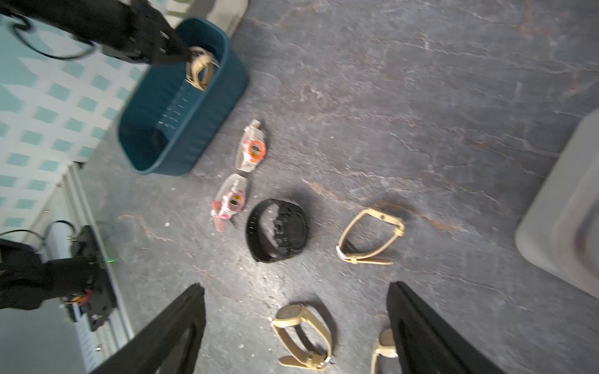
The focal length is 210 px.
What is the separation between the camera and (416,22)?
266mm

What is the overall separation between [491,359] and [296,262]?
0.639ft

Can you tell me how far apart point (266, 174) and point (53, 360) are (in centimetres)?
57.4

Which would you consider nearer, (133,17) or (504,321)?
(504,321)

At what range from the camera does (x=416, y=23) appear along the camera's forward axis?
0.871 feet

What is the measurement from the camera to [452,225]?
0.210 meters

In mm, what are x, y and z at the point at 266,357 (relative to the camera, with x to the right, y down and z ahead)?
(-36, 203, 258)

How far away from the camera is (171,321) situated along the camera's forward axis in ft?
0.235

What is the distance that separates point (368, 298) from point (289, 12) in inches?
16.40

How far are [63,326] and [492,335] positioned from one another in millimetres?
710

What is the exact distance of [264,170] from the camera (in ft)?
1.024

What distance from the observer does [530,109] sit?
20.4 centimetres

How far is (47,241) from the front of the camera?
528 millimetres

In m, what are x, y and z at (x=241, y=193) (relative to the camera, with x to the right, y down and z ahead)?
(-0.078, 0.017, 0.301)

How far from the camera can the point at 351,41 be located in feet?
0.975

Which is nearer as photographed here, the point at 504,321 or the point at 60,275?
the point at 504,321

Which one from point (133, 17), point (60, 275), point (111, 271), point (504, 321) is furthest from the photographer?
point (111, 271)

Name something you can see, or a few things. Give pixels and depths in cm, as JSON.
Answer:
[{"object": "table", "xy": [421, 97], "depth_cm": 24.6}]
